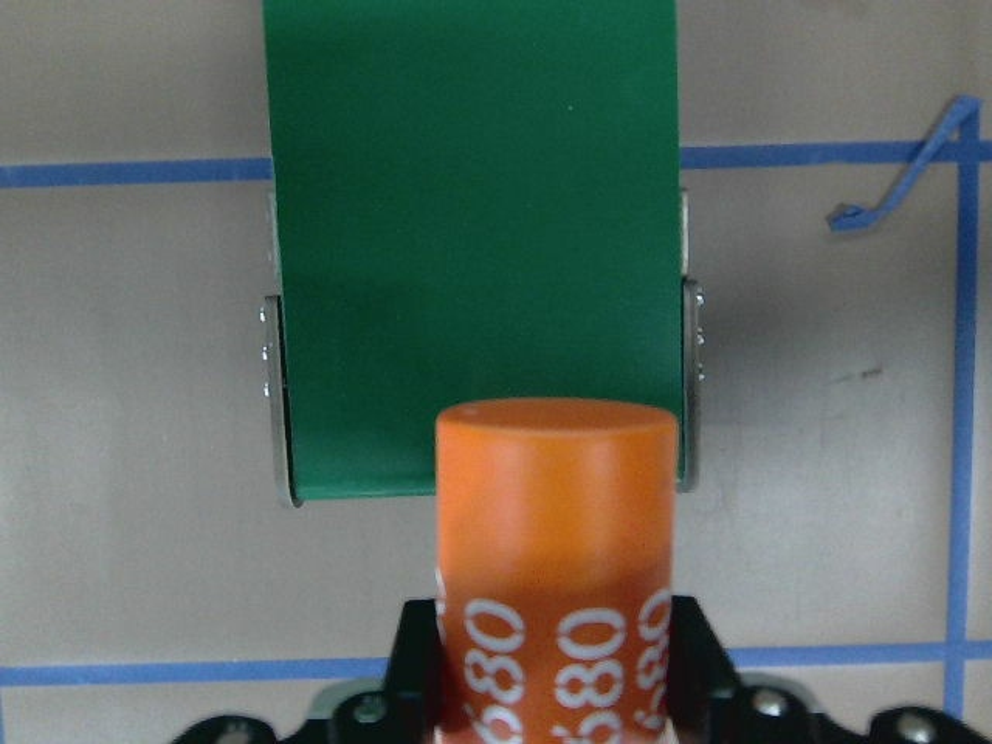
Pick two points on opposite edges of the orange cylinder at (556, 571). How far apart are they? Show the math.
Actual size ~ 4.3 cm
Opposite edges: (439, 571), (670, 571)
Size in the image = 670 - 439 = 231 px
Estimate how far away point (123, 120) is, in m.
0.33
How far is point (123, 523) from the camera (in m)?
0.34
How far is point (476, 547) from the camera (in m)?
0.13
